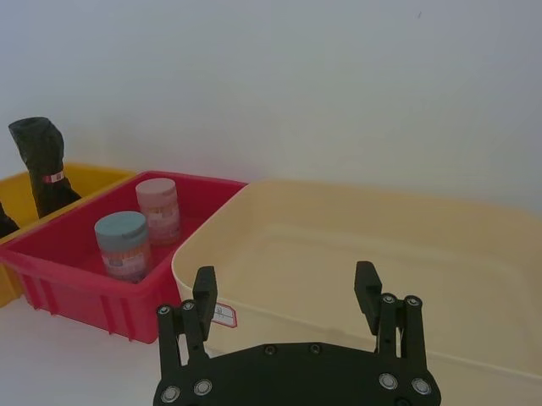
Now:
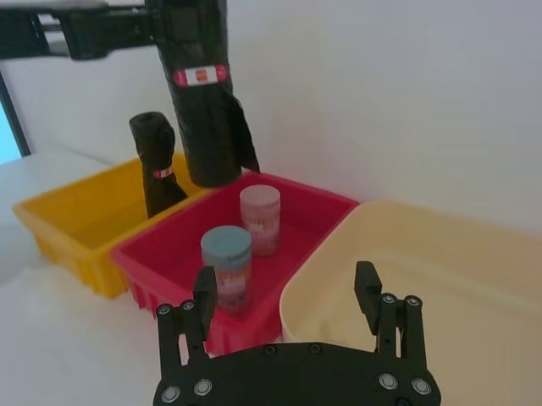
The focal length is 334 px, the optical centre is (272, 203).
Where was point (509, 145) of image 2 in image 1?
[354, 118]
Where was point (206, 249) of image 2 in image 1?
[99, 232]
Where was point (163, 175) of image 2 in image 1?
[53, 180]
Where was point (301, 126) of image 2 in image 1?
[189, 122]
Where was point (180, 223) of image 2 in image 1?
[76, 221]
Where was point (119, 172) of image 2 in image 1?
[4, 185]
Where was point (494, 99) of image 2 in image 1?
[337, 83]
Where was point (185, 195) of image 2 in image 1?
[79, 197]
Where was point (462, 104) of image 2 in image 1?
[315, 89]
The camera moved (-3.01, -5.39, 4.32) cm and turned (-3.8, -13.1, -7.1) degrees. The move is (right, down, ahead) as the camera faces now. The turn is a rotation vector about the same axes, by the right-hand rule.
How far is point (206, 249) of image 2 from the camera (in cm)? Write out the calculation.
In image 1: (99, 232)
Lens distortion: small
Corrected for the turn = (99, 232) rotated by (3.8, 13.1, 7.1) degrees = (186, 193)
Shift in y = 193 - 249 = -56 px
Pixels from centre = 193 - 203 = -10 px
Depth = (focal length * move down - pixels from centre * move ahead) / shift = (334 * (-5.39) - (-10) * 4.32) / (-56) = (-1800.26 - (-43.2)) / (-56) = -1757.06 / (-56) = 31.4 cm
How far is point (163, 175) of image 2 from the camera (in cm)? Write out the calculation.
In image 1: (53, 180)
Lens distortion: small
Corrected for the turn = (53, 180) rotated by (3.8, 13.1, 7.1) degrees = (153, 141)
Shift in y = 141 - 175 = -34 px
Pixels from centre = 141 - 203 = -62 px
Depth = (focal length * move down - pixels from centre * move ahead) / shift = (334 * (-5.39) - (-62) * 4.32) / (-34) = (-1800.26 - (-267.84)) / (-34) = -1532.42 / (-34) = 45.1 cm
